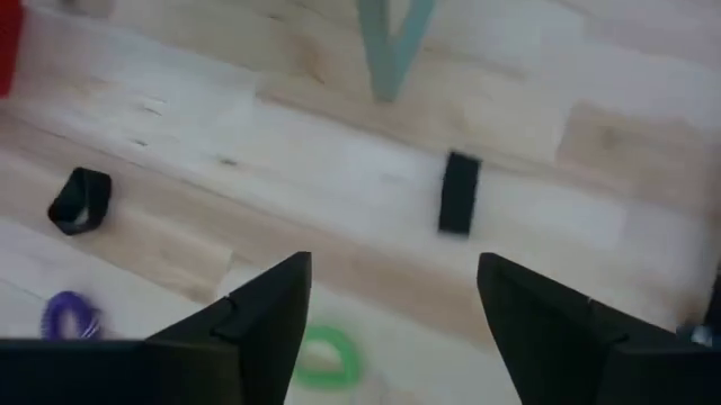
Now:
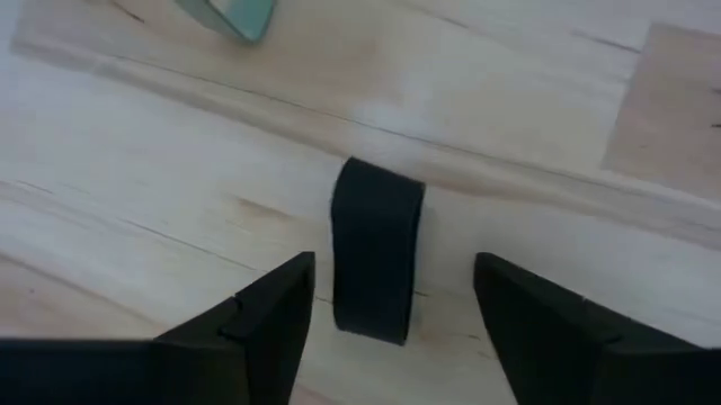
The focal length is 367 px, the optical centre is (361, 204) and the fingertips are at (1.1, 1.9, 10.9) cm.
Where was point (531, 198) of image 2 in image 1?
[525, 173]
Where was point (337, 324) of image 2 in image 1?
[439, 228]
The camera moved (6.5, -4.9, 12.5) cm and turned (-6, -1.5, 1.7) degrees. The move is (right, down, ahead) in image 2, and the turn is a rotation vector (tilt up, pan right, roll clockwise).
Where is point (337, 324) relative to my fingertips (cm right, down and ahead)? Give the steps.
Match in image 1: (439, 228)
Lens distortion: small
Corrected for the turn = (439, 228) rotated by (6, 1.5, -1.7) degrees = (449, 187)
Shift in y = 187 - 324 = -137 px
Pixels from centre = 187 - 204 = -17 px
Depth = (focal length × move down - pixels from centre × move ahead) / shift = (367 × (-4.9) - (-17) × 12.5) / (-137) = (-1798.3 - (-212.5)) / (-137) = -1585.8 / (-137) = 11.6 cm
Right of the camera = (x - centre x) × depth / focal length = (337 - 361) × 11.6 / 367 = -0.8 cm
Down from the camera = (y - centre y) × depth / focal length = (324 - 204) × 11.6 / 367 = 3.8 cm
From the fingertips = (right, down, depth) - fingertips = (-0.8, 3.8, 11.6) - (1.1, 1.9, 10.9) = (-1.9, 1.9, 0.7) cm
Is that point where the fingertips would close? no
